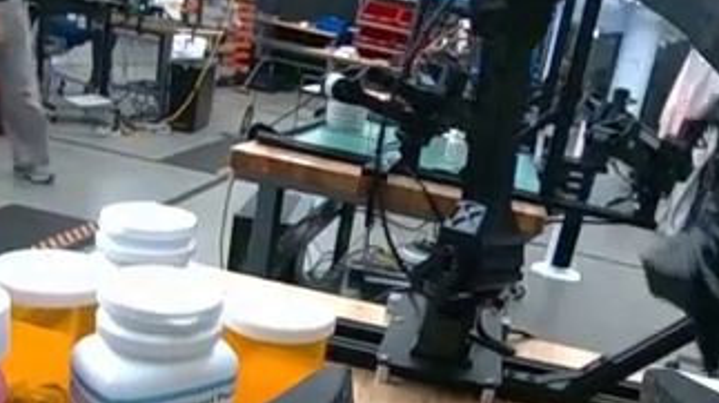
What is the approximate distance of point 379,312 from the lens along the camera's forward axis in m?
0.854

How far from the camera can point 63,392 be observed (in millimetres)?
290

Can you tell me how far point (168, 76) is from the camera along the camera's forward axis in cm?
551.3

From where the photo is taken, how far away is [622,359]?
2.194 feet

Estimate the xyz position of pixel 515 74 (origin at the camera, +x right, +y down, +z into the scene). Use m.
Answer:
(0.144, -0.115, 0.660)

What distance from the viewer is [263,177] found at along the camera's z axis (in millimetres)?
1776

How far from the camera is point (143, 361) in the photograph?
0.769ft

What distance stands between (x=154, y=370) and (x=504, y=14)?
51.1 centimetres

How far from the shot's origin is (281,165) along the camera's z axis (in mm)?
1744

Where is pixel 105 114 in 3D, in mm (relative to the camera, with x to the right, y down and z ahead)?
(-1741, -585, 5336)

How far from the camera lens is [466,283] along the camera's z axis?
0.685 m

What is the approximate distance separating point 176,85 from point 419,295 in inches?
199.57

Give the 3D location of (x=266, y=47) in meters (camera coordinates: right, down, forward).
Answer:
(-0.648, -1.089, 5.439)

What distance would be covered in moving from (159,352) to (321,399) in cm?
15.6

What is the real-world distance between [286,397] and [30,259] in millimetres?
235

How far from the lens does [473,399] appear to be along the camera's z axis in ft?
2.227
